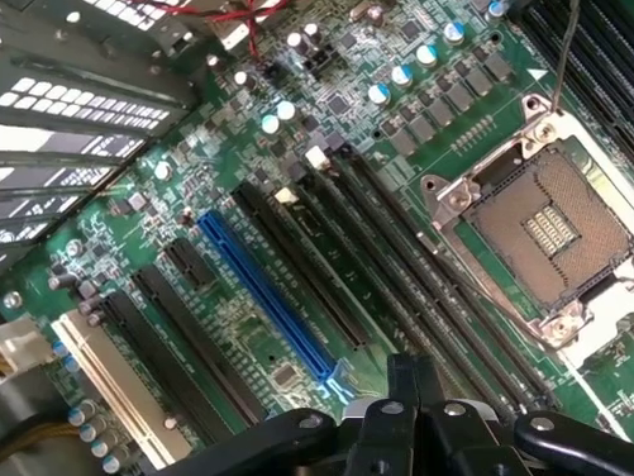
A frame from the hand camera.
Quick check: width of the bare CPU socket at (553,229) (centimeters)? 4.9 cm wide.
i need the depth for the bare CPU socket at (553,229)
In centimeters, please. I'd say 21.6 cm.
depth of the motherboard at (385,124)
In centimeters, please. Roughly 22.3 cm.
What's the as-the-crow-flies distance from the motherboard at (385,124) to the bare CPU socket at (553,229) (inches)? ~3.4 in
